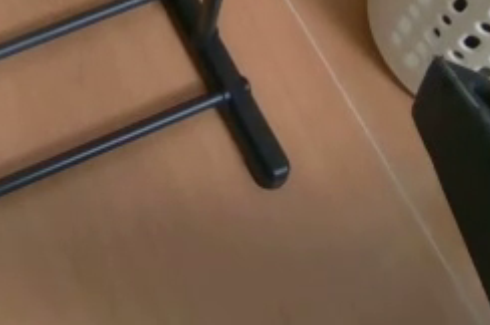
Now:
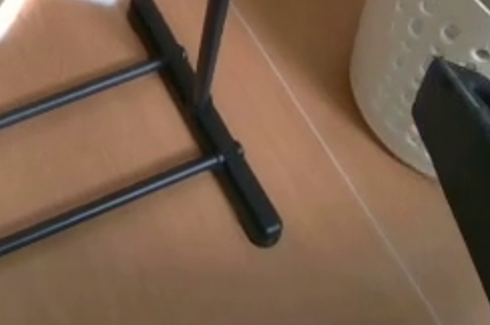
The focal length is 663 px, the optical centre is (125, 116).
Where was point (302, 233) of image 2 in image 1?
[310, 174]
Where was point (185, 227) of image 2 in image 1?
[188, 168]
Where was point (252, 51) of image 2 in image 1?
out of view
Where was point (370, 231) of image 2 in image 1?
[381, 173]
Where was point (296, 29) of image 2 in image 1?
out of view
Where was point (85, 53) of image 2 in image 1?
out of view
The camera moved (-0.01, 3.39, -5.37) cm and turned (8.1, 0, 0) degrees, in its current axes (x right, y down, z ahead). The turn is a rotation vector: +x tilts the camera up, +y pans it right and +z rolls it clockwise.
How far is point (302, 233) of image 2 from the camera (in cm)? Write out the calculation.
In image 1: (310, 174)
Lens distortion: small
With the camera's turn undone = (310, 174) rotated by (-8.1, 0, 0) degrees = (314, 270)
Shift in y = 270 − 233 = 37 px
Pixels from centre = 270 − 116 = 154 px
Depth = (focal length × move down − pixels from centre × move ahead) ÷ shift = (663 × 3.39 − 154 × (-5.37)) ÷ 37 = (2247.57 − (-826.98)) ÷ 37 = 3074.55 ÷ 37 = 83.1 cm
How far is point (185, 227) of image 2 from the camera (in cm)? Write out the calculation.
In image 1: (188, 168)
Lens distortion: small
With the camera's turn undone = (188, 168) rotated by (-8.1, 0, 0) degrees = (189, 264)
Shift in y = 264 − 227 = 37 px
Pixels from centre = 264 − 116 = 148 px
Depth = (focal length × move down − pixels from centre × move ahead) ÷ shift = (663 × 3.39 − 148 × (-5.37)) ÷ 37 = (2247.57 − (-794.76)) ÷ 37 = 3042.33 ÷ 37 = 82.2 cm
